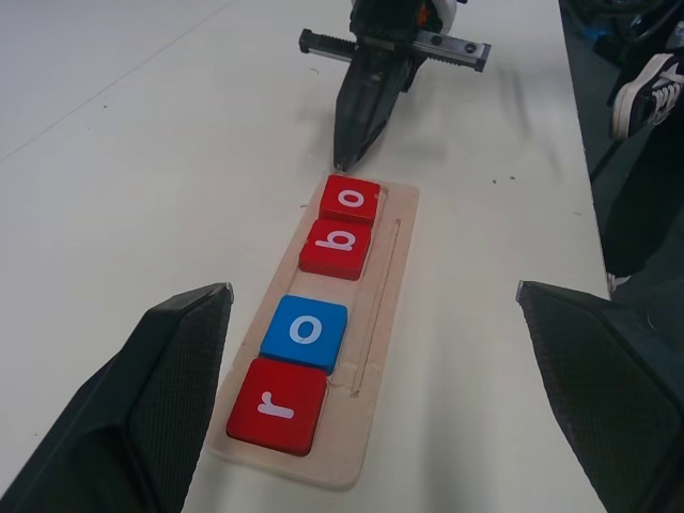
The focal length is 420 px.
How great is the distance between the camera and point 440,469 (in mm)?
151

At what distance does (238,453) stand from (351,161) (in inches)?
6.78

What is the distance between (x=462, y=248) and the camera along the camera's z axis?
225mm

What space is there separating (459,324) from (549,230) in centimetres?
8.8

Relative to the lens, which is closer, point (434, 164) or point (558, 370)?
point (558, 370)

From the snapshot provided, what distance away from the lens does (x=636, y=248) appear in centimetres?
91.3

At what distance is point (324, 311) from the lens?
0.606 feet

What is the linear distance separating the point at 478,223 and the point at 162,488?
209 mm

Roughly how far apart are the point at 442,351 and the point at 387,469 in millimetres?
56

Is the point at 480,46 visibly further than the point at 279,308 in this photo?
Yes

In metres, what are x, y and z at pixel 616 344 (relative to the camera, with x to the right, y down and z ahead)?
(0.045, 0.014, 0.069)

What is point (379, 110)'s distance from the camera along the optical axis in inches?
9.90

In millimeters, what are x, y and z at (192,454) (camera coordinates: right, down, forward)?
(-28, 37, 77)

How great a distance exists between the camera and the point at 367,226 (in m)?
0.227

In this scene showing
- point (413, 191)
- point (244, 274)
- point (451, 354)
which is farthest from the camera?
point (413, 191)

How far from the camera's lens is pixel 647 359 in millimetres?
64

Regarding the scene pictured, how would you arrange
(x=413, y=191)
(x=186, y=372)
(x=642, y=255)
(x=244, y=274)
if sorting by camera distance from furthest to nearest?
(x=642, y=255)
(x=413, y=191)
(x=244, y=274)
(x=186, y=372)

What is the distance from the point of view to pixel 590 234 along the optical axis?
0.759 ft

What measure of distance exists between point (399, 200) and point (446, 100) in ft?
0.438

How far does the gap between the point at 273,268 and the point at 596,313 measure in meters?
0.164

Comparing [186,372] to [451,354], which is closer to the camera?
[186,372]

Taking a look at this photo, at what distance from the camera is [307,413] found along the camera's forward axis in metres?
0.156

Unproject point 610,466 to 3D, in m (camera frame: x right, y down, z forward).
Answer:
(0.045, 0.035, 0.070)
